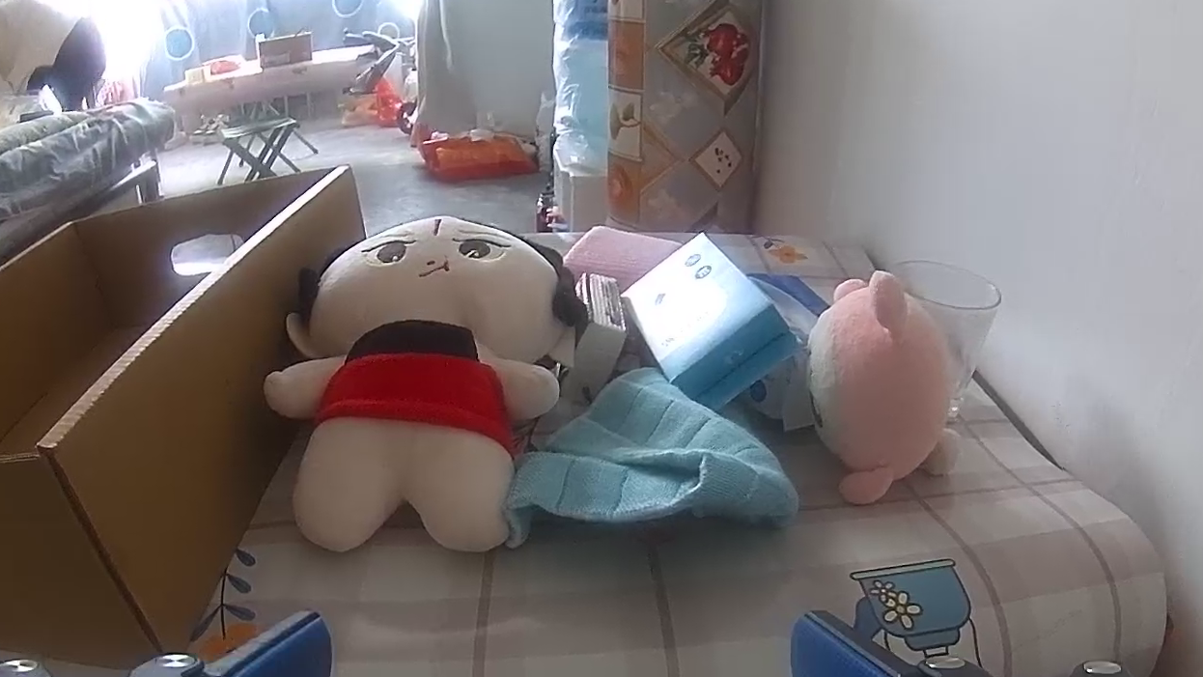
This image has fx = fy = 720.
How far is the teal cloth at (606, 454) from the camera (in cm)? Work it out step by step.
True span ≈ 10.1 cm
Opposite edges: (518, 462), (759, 442)
Span in pixels = √((759 − 518)² + (462 − 442)²) = 242 px
Distance from the camera = focal length × true span / span in pixels = 720 × 10.1 / 242 = 30.0 cm
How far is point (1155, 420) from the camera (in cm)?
28.3
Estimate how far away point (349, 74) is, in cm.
229.2
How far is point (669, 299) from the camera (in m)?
0.403
